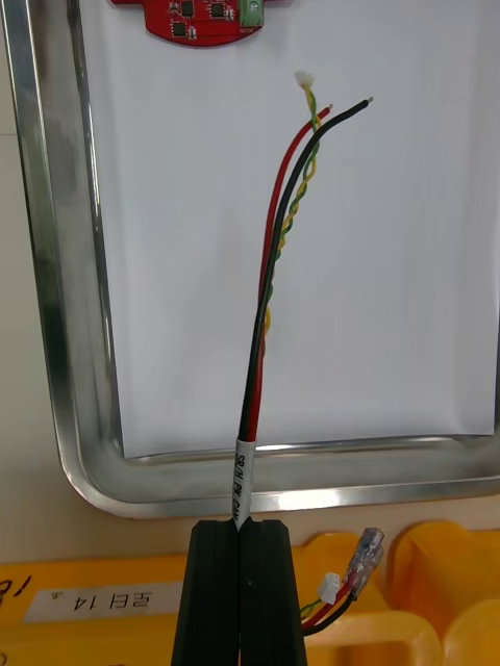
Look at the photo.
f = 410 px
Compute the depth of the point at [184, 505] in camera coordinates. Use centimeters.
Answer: About 20.7 cm.
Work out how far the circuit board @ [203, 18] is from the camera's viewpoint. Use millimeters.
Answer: About 186 mm.
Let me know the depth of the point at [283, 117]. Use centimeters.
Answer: About 19.9 cm.
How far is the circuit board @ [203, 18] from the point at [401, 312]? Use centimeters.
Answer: About 17.3 cm.
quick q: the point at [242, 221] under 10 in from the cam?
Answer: Yes.
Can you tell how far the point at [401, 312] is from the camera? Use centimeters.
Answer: About 22.3 cm.
